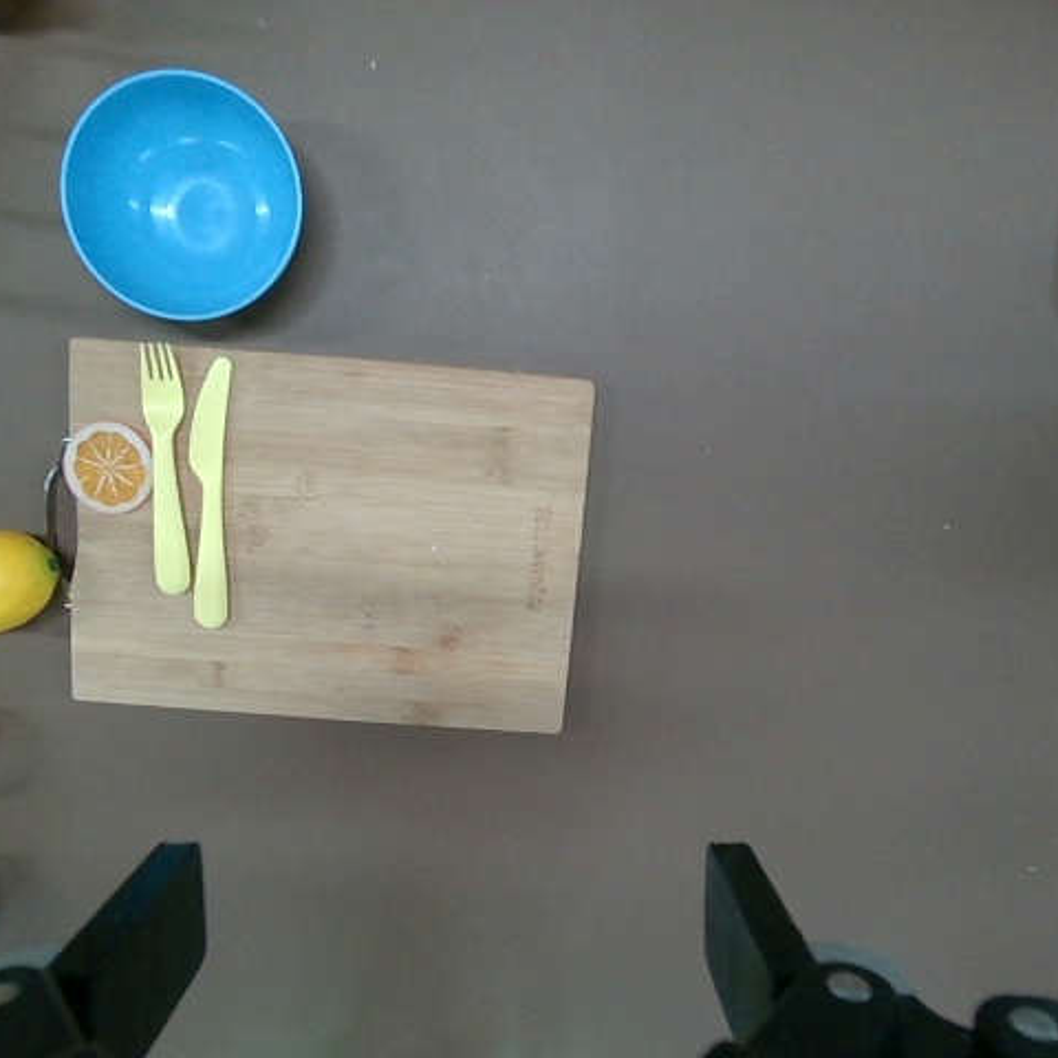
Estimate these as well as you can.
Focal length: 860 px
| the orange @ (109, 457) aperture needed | 55 mm |
